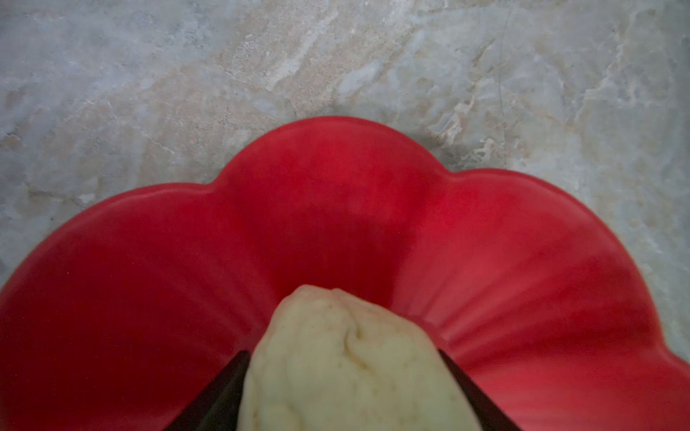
(1) Identify the one closer to the camera: pixel x=338, y=91 or the cream plastic pear at x=346, y=367.
Solution: the cream plastic pear at x=346, y=367
(2) From where the camera sits, does pixel x=612, y=209 lie nearer than pixel x=83, y=328? Write 1 for yes and 0 for no.
Solution: 0
(3) I'm trying to tell which is farther from the camera, pixel x=375, y=265 or pixel x=327, y=144.
Solution: pixel x=375, y=265
(4) How far is pixel x=542, y=313 away from the cream plastic pear at x=346, y=367?
Solution: 8.7cm
(5) How far away from the viewer does pixel x=542, y=313 sit?
Solution: 9.9cm
(6) Distance of pixel x=117, y=237 from the lens?
Solution: 8.1cm
(7) distance from pixel x=117, y=237 to pixel x=612, y=209?
Solution: 25.0cm
